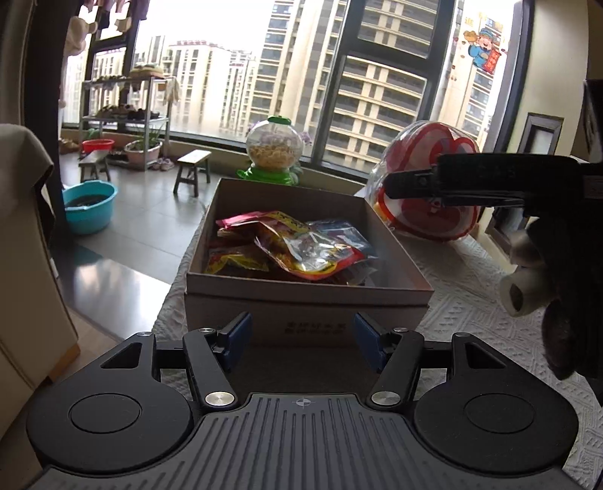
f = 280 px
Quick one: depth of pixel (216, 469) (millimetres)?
Around 38 millimetres.
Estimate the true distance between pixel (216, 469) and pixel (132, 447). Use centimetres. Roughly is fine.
Around 2 centimetres.
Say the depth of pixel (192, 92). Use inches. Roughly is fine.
Around 78 inches.
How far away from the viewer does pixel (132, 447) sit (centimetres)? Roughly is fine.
Around 4 centimetres.
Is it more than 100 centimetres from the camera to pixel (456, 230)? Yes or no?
No.
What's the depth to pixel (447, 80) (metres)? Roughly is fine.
Around 1.55 metres.
